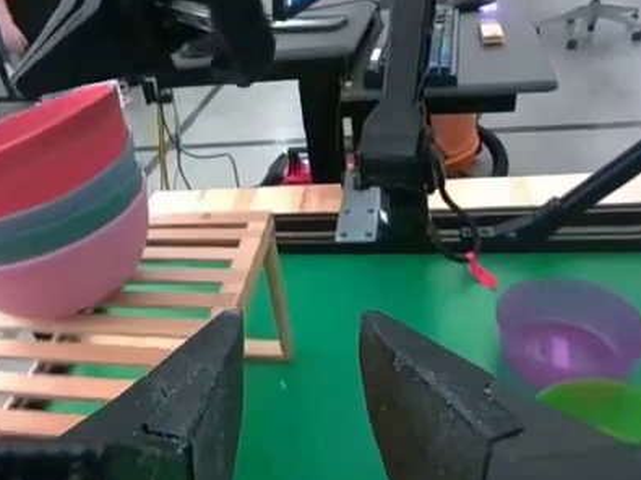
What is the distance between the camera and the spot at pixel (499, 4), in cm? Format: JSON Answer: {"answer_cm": 135.7}
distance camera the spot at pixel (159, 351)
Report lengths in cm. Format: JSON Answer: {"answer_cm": 32.1}
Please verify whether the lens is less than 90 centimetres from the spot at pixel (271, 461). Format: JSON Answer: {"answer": true}
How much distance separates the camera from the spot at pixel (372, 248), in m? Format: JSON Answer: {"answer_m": 0.664}
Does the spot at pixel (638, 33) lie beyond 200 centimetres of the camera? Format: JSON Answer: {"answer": true}
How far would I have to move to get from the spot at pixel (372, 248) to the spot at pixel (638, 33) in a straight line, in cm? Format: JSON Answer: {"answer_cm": 383.7}
